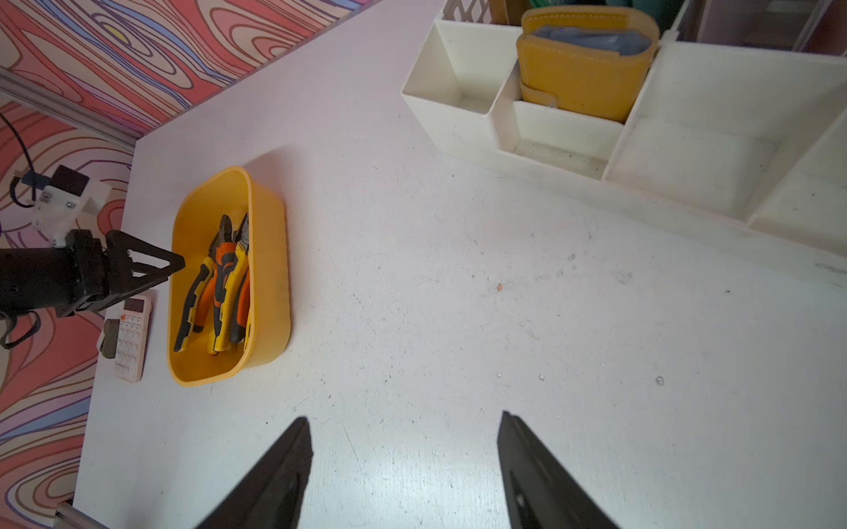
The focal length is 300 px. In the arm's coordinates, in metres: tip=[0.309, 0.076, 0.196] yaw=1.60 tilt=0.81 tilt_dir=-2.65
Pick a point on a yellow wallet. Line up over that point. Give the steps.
Yellow wallet: pixel (582, 68)
Where the gripper would land: (503, 377)
Gap right in the image ≈ 0.072 m
Gap up in the image ≈ 0.174 m
Image right, in the arm's axes = (cos(yaw), sin(yaw)) = (cos(1.60), sin(1.60)) = (-0.029, 1.000)
Image up, in the arm's axes = (-sin(yaw), cos(yaw)) = (-1.000, -0.029)
Move = gap right * image right + gap up * image up = 0.072 * (-0.029, 1.000) + 0.174 * (-1.000, -0.029) = (-0.176, 0.067) m
New position = tip + move = (0.309, 0.076) + (-0.176, 0.067) = (0.133, 0.143) m
Length of the move = sqrt((-0.176)^2 + 0.067^2) = 0.188 m
Already lined up (within 0.02 m)? 0.188 >= 0.02, so no
